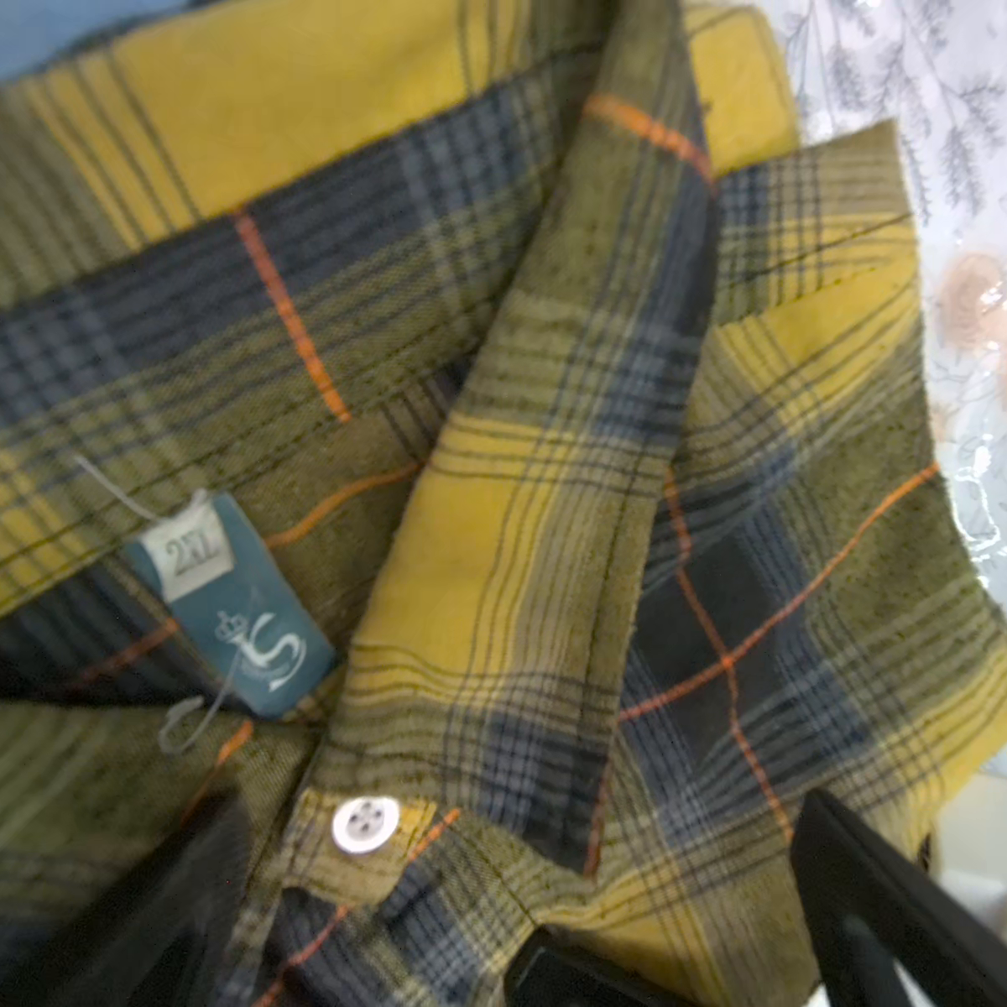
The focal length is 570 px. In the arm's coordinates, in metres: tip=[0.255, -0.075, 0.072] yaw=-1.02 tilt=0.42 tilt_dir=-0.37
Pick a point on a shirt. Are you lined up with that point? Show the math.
Shirt: at (444, 278)
Spot straight below the gripper: (501, 802)
Gap right in the picture: about -0.004 m
Gap up in the picture: about 0.083 m
Picture right, in the arm's axes = (cos(yaw), sin(yaw)) = (cos(-1.02), sin(-1.02)) = (0.523, -0.852)
Picture up, in the arm's axes = (-sin(yaw), cos(yaw)) = (0.852, 0.523)
Move = gap right * picture right + gap up * picture up = -0.004 * (0.523, -0.852) + 0.083 * (0.852, 0.523) = (0.069, 0.047) m
New position = tip + move = (0.255, -0.075) + (0.069, 0.047) = (0.324, -0.028) m
Length of the move = sqrt(0.069^2 + 0.047^2) = 0.083 m
Lined up (within 0.02 m)? 0.083 >= 0.02, so no
